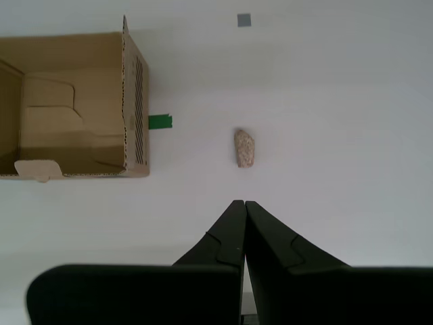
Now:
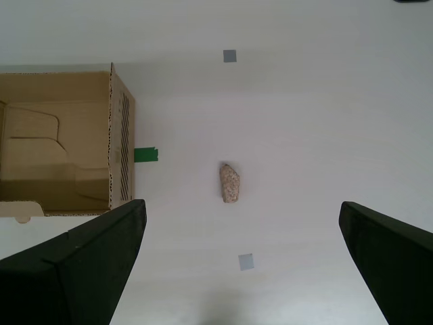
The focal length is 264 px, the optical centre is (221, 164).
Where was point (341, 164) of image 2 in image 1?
[360, 127]
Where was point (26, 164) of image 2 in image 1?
[45, 131]
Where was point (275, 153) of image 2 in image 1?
[291, 117]
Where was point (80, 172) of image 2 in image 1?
[96, 138]
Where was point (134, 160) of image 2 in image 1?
[149, 127]
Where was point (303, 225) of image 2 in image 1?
[320, 190]
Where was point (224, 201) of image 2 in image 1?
[239, 166]
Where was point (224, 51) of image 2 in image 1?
[239, 16]
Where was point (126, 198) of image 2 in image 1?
[141, 162]
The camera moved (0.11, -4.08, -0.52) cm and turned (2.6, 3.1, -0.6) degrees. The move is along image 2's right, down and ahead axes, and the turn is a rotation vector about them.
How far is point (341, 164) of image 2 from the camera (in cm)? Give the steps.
Match in image 1: (360, 127)
Lens distortion: small
Without the rotation = (360, 127) rotated by (-2.6, -3.1, 0.6) degrees = (342, 141)
Parallax in y = 141 - 164 = -23 px
Pixels from centre = 141 - 164 = -23 px
Depth = (focal length · move down - pixels from centre · move ahead) / parallax = (264 · (-4.08) - (-23) · (-0.52)) / (-23) = (-1077.12 - 11.96) / (-23) = -1089.08 / (-23) = 47.4 cm
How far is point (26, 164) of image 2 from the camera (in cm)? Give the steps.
Match in image 1: (45, 131)
Lens distortion: small
Without the rotation = (45, 131) rotated by (-2.6, -3.1, 0.6) degrees = (25, 140)
Parallax in y = 140 - 164 = -24 px
Pixels from centre = 140 - 164 = -24 px
Depth = (focal length · move down - pixels from centre · move ahead) / parallax = (264 · (-4.08) - (-24) · (-0.52)) / (-24) = (-1077.12 - 12.48) / (-24) = -1089.6 / (-24) = 45.4 cm
